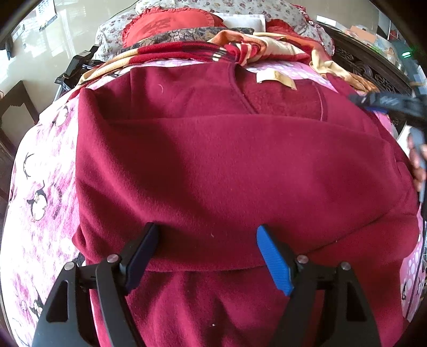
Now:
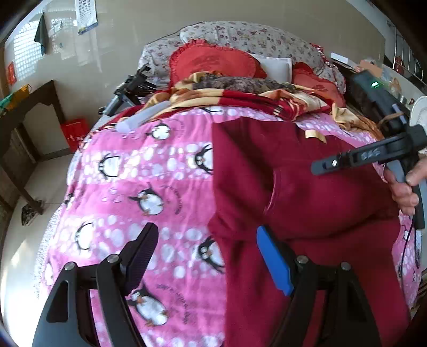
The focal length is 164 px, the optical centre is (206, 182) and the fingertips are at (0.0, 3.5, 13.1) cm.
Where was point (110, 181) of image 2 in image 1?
[27, 181]
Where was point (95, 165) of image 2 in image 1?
[22, 166]
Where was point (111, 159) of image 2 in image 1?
[29, 158]
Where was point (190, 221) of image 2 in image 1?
[65, 227]
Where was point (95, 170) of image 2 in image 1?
[21, 171]
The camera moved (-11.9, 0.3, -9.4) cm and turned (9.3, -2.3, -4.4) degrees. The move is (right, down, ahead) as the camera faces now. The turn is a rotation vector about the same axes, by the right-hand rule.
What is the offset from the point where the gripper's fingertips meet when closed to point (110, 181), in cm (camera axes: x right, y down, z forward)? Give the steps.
Same point in image 1: (27, 181)
Lens distortion: too large to triangulate
Depth by eye ≈ 25.0 cm
Right of the camera ≈ -16.7 cm
Down from the camera ≈ -0.2 cm
Offset = (right, down, depth) − fingertips = (-16.7, -0.2, 25.0) − (0.0, 3.5, 13.1) = (-16.7, -3.7, 11.9) cm
Between the fingers? no
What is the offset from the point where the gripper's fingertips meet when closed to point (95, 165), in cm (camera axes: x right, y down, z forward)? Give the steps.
Same point in image 1: (22, 166)
Lens distortion: too large to triangulate
Depth by eye ≈ 26.2 cm
Right of the camera ≈ -21.2 cm
Down from the camera ≈ -3.3 cm
Offset = (right, down, depth) − fingertips = (-21.2, -3.3, 26.2) − (0.0, 3.5, 13.1) = (-21.2, -6.8, 13.1) cm
Between the fingers? no
